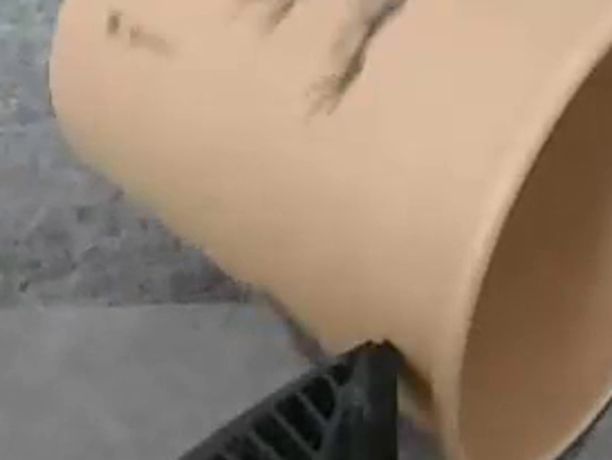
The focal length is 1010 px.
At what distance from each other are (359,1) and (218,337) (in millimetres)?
76

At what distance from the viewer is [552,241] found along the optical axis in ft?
0.557

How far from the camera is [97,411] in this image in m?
0.183

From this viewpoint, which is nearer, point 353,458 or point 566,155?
point 353,458

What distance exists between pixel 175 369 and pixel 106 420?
14mm

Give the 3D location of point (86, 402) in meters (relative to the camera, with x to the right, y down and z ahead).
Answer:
(-0.037, 0.030, 0.185)

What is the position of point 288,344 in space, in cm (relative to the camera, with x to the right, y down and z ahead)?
(-0.3, 2.0, 18.0)

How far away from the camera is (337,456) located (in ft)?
0.372

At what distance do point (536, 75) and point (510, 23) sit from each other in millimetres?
10

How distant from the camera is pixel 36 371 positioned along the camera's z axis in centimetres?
19.0

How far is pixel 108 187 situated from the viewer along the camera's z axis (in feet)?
0.675

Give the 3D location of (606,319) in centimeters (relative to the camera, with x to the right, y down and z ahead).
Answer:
(4.9, 1.5, 16.3)

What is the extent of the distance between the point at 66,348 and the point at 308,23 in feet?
0.283

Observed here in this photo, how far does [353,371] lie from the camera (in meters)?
0.124

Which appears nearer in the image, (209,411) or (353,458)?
(353,458)

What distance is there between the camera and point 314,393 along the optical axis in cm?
12.2

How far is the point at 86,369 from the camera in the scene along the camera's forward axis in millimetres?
188

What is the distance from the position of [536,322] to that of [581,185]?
0.025m

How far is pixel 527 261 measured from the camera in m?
0.171

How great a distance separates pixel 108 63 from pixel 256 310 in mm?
53
